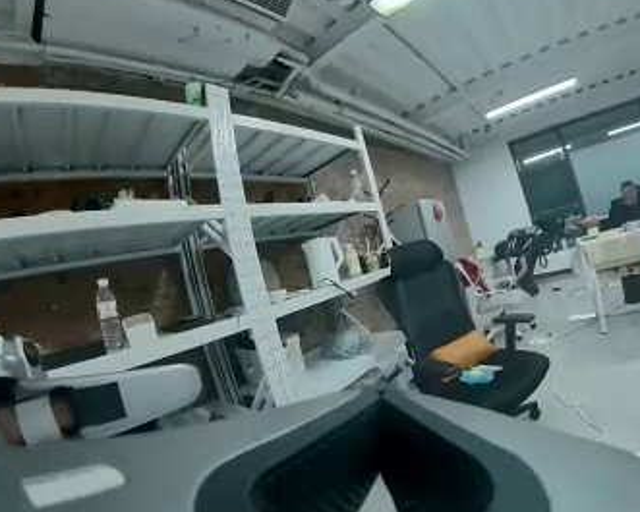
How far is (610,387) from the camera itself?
1015mm

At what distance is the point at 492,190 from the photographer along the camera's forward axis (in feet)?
13.092

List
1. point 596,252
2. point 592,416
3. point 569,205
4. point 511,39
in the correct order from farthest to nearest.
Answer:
1. point 569,205
2. point 511,39
3. point 596,252
4. point 592,416

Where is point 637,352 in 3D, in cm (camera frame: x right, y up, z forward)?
(191.5, -63.9, 110.3)

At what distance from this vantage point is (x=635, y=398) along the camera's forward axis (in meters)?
0.830

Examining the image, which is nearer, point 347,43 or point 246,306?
point 246,306

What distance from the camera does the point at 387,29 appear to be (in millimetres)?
1900

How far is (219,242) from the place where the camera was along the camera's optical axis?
117.4 centimetres

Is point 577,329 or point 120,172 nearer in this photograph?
point 120,172

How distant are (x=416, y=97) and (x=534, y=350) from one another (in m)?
2.936

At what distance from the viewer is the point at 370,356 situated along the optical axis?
1.446m

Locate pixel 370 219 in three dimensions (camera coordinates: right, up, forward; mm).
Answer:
(434, 323, 2509)

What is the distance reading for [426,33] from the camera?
77.21 inches

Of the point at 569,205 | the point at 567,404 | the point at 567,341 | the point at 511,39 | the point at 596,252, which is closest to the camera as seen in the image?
the point at 567,404

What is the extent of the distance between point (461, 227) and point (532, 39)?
2.800 m

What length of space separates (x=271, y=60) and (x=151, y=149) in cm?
106.5

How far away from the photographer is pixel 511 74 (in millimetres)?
2387

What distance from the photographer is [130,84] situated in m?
1.529

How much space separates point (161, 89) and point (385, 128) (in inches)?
82.21

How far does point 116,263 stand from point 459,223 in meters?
4.263

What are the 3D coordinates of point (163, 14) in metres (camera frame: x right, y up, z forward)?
(-0.853, 1.190, 1.183)

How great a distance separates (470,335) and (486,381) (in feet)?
1.071

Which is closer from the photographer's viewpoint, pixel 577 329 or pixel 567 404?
pixel 567 404
